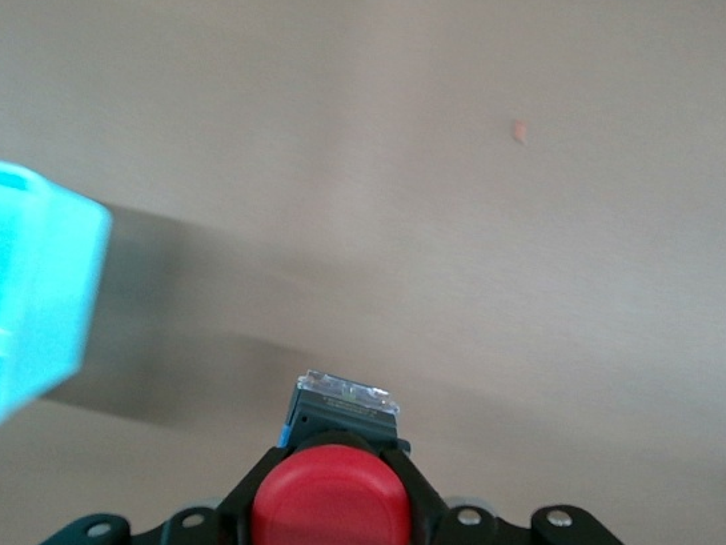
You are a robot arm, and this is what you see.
So how far away from us is the red button located at column 331, row 520 in this picture (centimetres)? No need to be exact.
about 11 centimetres
So how far away from us is point column 353, row 253 in this picture (centimetres)? No need to be exact.
about 29 centimetres
So how far away from us is point column 489, row 80 in this picture (centimetres)? No need to be exact.
about 28 centimetres
